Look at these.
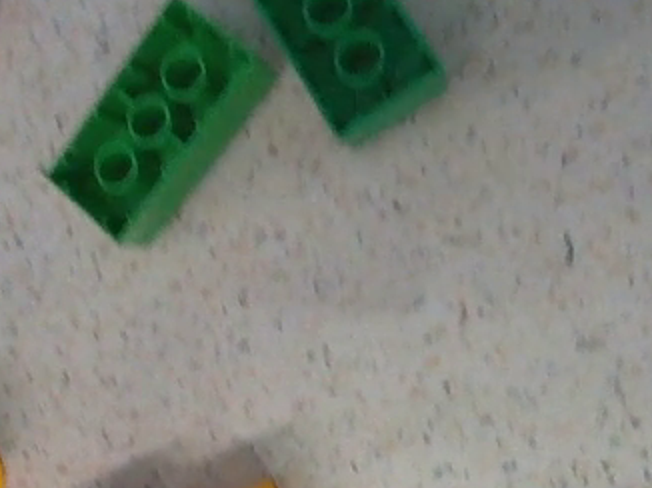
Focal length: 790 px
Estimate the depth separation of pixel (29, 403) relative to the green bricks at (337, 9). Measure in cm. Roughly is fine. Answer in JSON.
{"value_cm": 4}
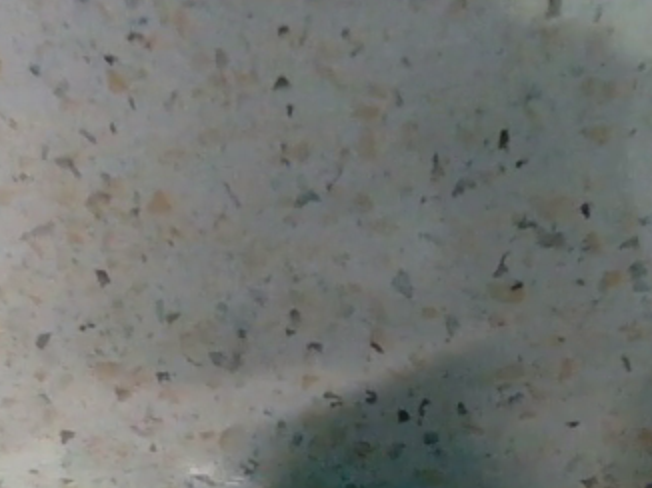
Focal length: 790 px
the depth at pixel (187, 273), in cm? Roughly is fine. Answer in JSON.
{"value_cm": 11}
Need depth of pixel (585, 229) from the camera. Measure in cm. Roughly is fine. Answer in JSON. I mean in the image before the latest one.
{"value_cm": 21}
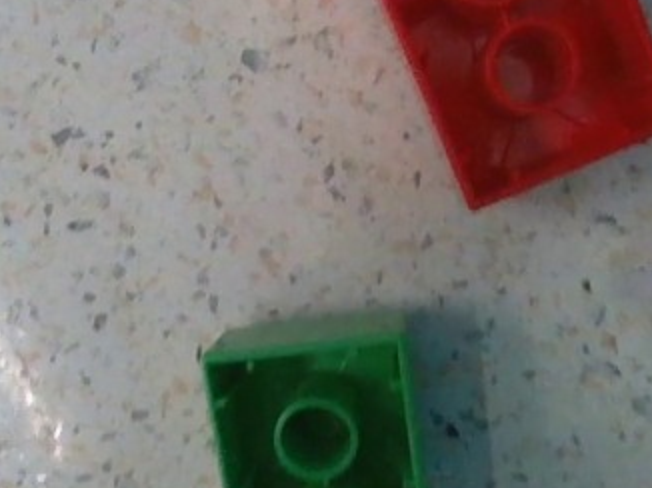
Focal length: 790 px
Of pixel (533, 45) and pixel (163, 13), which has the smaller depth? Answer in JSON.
{"value": "pixel (533, 45)"}
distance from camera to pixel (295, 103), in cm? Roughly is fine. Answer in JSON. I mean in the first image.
{"value_cm": 23}
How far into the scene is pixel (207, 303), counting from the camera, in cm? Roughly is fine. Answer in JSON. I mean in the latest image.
{"value_cm": 14}
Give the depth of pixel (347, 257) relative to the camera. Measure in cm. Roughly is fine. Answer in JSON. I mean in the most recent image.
{"value_cm": 14}
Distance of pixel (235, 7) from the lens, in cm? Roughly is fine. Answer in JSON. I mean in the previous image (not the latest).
{"value_cm": 11}
